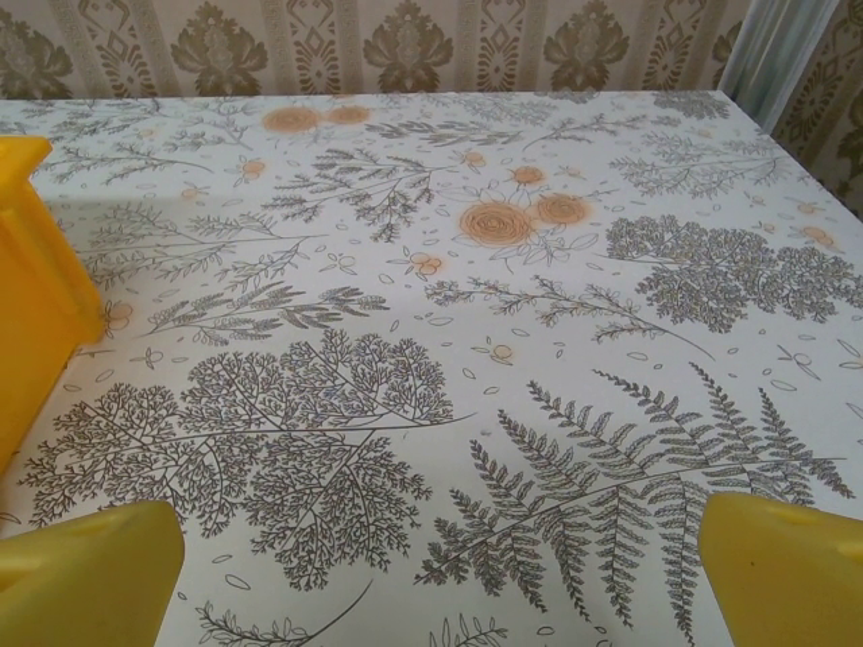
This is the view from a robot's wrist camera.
**Along the direction of approach, how far does the yellow container @ (49, 297) lie ahead of the tips? Answer in cm.**
11.9 centimeters

**Is the yellow container @ (49, 297) to the gripper's left or to its right?**
left

